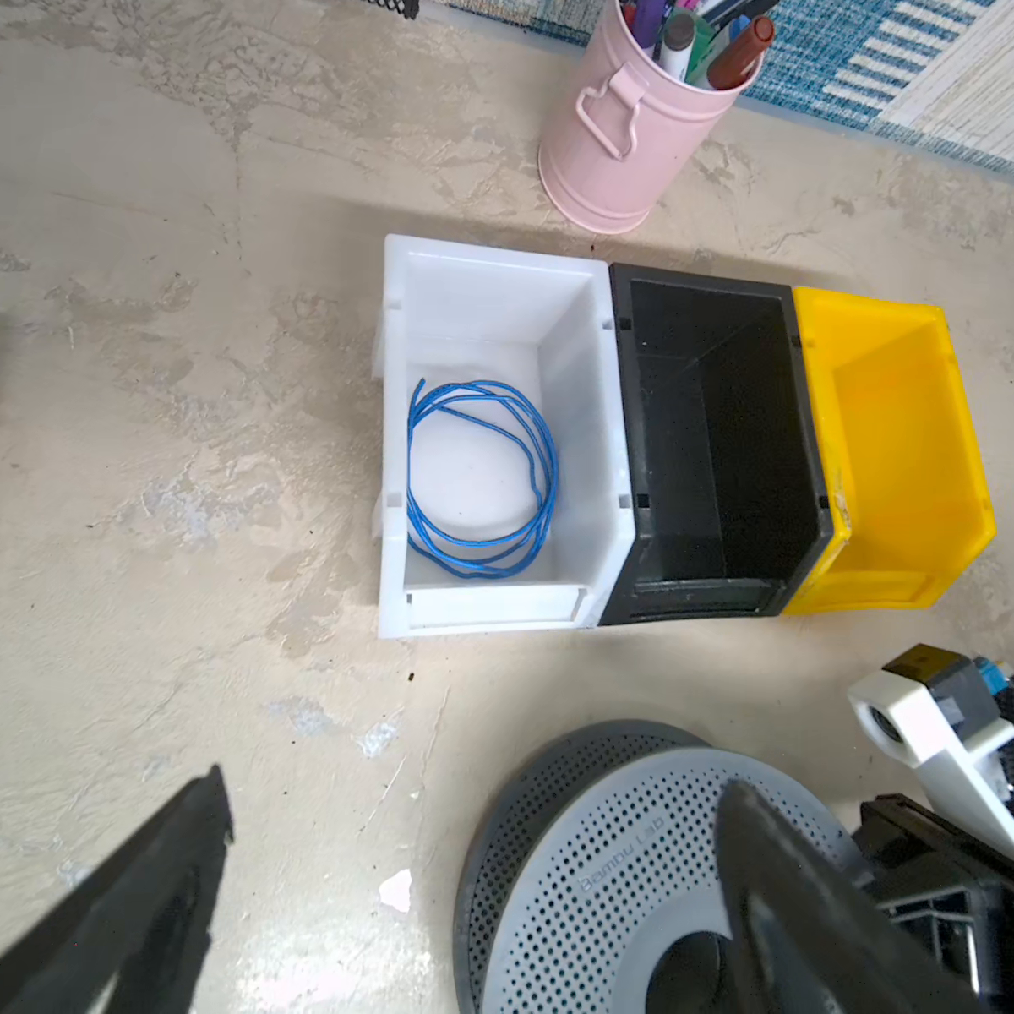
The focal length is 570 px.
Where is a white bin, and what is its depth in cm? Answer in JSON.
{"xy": [483, 314], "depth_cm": 32.8}
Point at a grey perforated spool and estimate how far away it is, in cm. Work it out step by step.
Location: (613, 889)
Edge pixels: (579, 793), (675, 940)
Size in the image = sqrt((675 - 579)^2 + (940 - 793)^2) = 176 px
True size: about 7.5 cm
Depth = focal length * true size / size in the image = 570 * 7.5 / 176 = 24.3 cm
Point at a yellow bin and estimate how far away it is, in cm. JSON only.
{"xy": [906, 487], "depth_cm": 37.1}
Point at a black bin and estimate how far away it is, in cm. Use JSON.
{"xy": [732, 509], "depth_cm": 36.8}
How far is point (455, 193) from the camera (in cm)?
38.7
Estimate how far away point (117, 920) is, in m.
0.065
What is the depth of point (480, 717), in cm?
31.8
